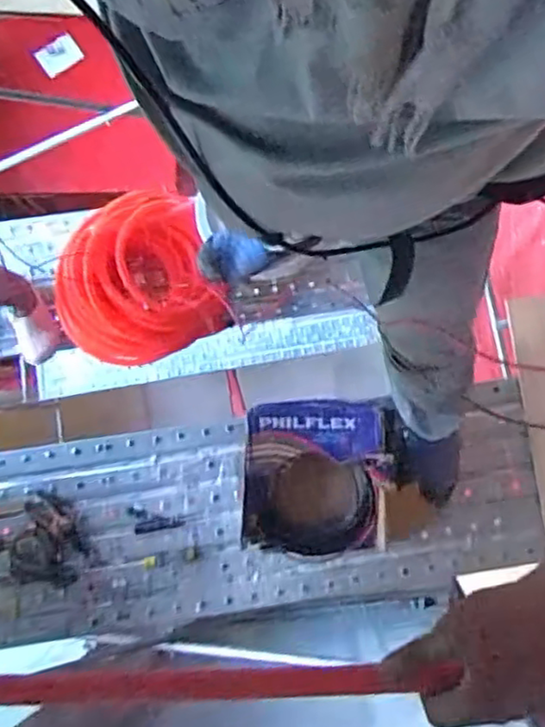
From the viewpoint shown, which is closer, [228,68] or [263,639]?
[228,68]

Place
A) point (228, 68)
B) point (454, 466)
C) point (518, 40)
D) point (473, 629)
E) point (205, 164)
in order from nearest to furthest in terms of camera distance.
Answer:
point (518, 40)
point (228, 68)
point (205, 164)
point (473, 629)
point (454, 466)

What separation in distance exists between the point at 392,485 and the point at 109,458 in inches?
23.50

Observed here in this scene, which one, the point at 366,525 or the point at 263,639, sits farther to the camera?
the point at 263,639

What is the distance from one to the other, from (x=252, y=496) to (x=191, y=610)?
310 mm

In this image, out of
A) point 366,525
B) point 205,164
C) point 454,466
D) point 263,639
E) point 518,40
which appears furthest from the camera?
point 263,639

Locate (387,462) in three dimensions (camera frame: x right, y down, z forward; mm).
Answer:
(225, 190, 1316)

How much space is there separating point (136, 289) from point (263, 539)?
2.411ft

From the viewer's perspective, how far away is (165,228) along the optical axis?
1.723 metres

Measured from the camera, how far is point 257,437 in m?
1.308

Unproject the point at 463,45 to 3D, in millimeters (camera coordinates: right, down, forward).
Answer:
(67, -112, 220)

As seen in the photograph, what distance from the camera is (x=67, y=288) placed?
1761 mm

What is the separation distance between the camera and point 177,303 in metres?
1.744

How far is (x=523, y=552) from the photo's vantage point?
1.395 metres

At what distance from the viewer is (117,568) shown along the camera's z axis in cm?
144.1

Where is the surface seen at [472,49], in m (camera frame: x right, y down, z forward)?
(0.071, -0.111, 0.222)

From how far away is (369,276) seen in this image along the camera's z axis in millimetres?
1811

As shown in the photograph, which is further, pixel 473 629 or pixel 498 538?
pixel 498 538

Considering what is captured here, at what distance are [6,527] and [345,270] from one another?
102.4 cm

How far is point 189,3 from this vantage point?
27.6 cm

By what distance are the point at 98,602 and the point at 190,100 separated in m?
1.297

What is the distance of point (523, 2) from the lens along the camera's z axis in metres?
0.196

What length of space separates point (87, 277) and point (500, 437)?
1055 mm
